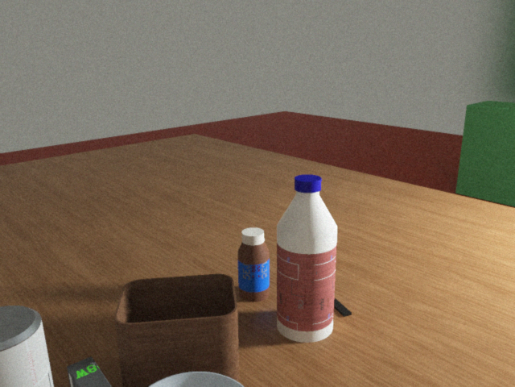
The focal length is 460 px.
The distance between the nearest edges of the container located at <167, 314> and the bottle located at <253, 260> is 8.6 cm.
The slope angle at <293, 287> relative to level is 90 degrees.
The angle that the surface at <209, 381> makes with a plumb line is 27 degrees.
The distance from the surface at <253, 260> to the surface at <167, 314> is 13.5 cm.
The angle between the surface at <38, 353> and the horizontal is 90 degrees.
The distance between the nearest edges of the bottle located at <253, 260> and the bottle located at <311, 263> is 4.4 cm.
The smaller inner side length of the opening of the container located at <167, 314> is 8.4 cm.
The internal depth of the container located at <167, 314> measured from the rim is 8.4 cm.
